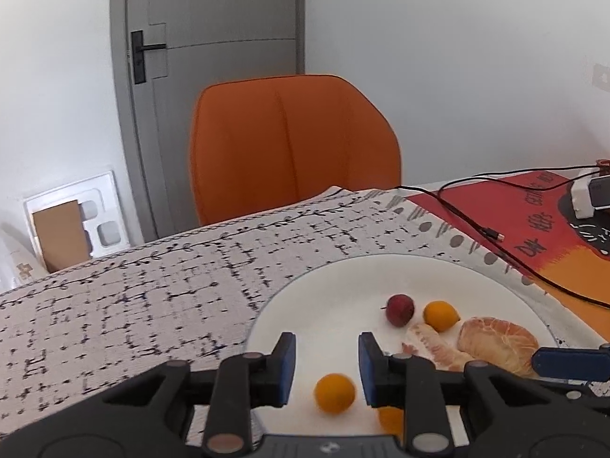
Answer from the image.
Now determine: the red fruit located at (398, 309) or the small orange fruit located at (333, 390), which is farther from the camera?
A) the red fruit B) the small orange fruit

A

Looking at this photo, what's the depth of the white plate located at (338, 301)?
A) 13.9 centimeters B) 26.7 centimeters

B

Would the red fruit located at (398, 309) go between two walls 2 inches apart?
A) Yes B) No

A

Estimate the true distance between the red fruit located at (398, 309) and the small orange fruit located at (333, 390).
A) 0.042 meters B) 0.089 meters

B

